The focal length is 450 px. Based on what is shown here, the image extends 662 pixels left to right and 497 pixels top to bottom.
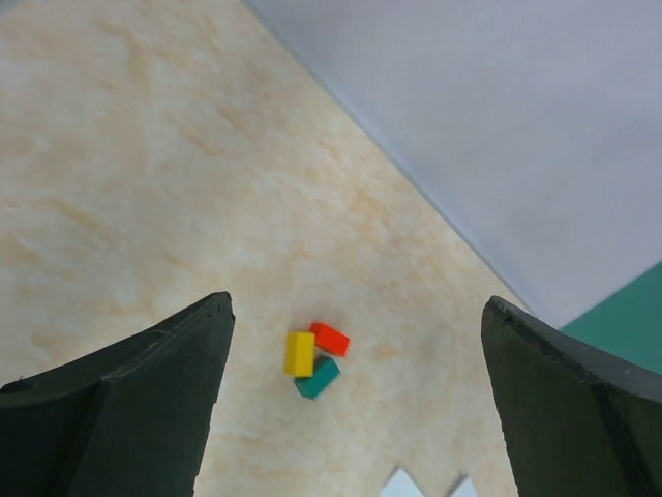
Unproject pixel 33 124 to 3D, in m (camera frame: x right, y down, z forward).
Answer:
(-0.269, -0.112, 0.414)

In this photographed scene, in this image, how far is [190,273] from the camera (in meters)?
0.486

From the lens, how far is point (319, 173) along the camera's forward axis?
600 mm

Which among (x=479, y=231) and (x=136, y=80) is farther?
(x=479, y=231)

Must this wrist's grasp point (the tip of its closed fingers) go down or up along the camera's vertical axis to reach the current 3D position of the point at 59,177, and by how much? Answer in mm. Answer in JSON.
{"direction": "up", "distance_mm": 85}

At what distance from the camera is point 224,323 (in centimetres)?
14.4

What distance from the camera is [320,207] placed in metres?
0.595

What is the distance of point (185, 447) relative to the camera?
11.2 centimetres

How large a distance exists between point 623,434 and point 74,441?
85 mm

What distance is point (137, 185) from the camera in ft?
1.517

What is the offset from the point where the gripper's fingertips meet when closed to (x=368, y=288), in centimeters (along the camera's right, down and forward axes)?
(4.7, 3.7, 48.3)

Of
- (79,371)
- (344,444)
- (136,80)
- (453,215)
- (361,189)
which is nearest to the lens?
(79,371)

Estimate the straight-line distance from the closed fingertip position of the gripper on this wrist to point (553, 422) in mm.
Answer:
72

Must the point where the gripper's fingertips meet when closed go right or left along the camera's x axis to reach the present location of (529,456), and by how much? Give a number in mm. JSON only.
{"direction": "right", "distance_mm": 40}

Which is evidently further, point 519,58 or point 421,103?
point 421,103

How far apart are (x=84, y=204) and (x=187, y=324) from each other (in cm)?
37.9

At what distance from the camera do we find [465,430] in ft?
2.391

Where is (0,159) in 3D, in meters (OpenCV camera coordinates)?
(-0.286, -0.077, 0.397)

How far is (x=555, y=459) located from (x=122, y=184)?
1.496 ft

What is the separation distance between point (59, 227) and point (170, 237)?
9.9 centimetres

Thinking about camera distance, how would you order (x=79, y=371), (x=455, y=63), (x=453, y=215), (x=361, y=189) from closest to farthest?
(x=79, y=371)
(x=455, y=63)
(x=361, y=189)
(x=453, y=215)

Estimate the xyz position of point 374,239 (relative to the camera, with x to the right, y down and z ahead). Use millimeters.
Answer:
(64, -13, 648)

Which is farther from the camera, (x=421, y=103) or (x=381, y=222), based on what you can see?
(x=381, y=222)

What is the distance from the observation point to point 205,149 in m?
0.509

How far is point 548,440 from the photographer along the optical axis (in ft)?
0.308

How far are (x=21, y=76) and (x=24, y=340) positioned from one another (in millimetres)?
235

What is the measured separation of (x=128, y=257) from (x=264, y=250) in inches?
5.91
